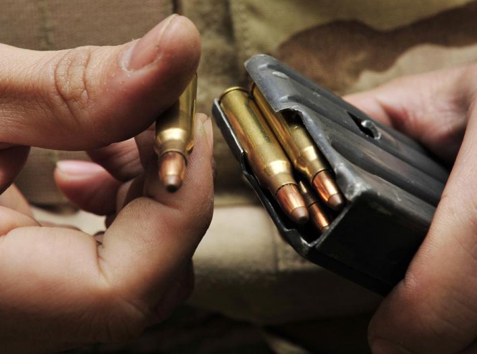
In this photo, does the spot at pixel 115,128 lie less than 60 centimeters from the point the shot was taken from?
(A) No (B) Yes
B
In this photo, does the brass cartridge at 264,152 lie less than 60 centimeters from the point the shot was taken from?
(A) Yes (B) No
A
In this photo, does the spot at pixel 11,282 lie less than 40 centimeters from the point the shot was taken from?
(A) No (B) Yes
B
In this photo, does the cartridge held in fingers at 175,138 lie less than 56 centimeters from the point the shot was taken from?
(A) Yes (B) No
A
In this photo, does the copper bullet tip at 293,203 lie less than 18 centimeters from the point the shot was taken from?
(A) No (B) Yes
A
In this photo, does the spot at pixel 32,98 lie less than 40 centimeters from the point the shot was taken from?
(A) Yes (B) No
A
